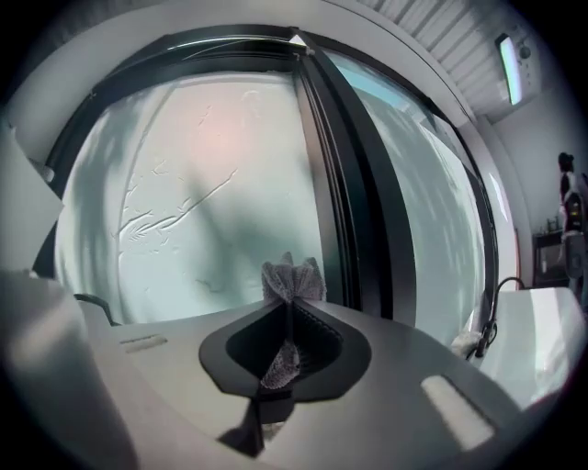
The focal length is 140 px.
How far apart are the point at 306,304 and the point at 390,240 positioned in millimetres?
141

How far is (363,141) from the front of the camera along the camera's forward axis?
0.184 metres

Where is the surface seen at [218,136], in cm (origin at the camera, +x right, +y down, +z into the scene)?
(-15.6, -20.0, 23.2)

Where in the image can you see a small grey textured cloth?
[292, 278]

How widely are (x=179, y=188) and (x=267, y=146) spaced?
18.7 centimetres

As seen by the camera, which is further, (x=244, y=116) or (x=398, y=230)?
(x=244, y=116)

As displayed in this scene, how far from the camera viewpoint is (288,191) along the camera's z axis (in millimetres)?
246

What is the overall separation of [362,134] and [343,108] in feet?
0.228

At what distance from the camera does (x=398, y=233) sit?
16.6cm

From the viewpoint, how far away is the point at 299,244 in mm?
236

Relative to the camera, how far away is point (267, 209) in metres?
0.233

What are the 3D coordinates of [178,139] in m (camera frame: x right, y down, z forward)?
(-0.244, -0.197, 0.210)

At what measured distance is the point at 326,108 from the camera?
0.203 m

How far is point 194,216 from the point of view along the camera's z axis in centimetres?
20.3

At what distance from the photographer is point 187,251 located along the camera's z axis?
19.4 centimetres

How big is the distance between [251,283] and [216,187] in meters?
0.173
